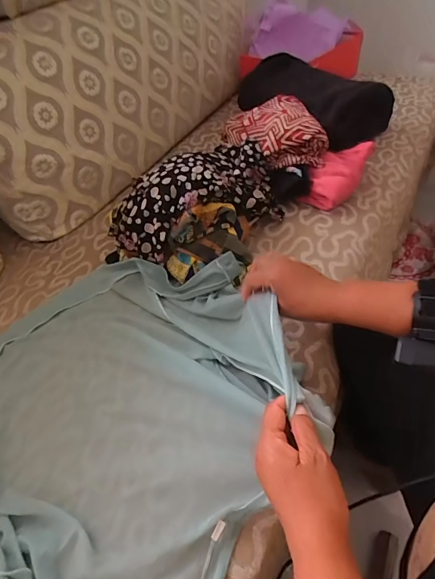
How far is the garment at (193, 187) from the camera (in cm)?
65.5
